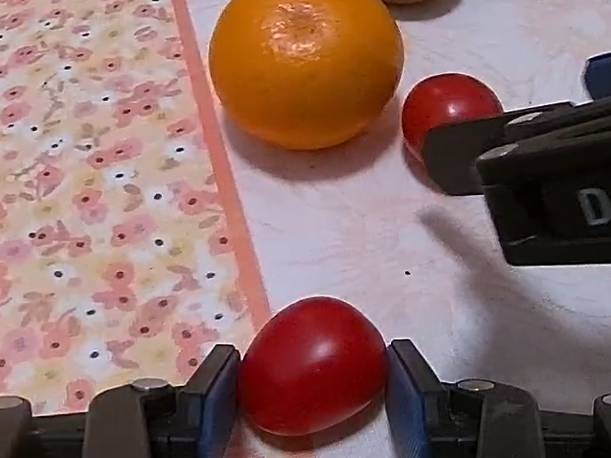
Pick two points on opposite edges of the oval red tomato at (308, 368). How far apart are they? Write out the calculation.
Physical size ≈ 2.9 cm
Edges: (276, 314), (342, 424)
Size in pixels = sqrt((342 - 276)^2 + (424 - 314)^2) = 128 px
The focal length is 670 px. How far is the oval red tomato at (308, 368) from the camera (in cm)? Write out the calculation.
Distance = focal length * physical size / size in pixels = 670 * 2.9 / 128 = 15.2 cm
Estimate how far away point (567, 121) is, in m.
0.11
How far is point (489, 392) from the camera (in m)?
0.10
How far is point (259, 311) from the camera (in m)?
0.18
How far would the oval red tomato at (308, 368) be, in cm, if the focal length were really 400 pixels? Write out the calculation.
Distance = focal length * physical size / size in pixels = 400 * 2.9 / 128 = 9.1 cm
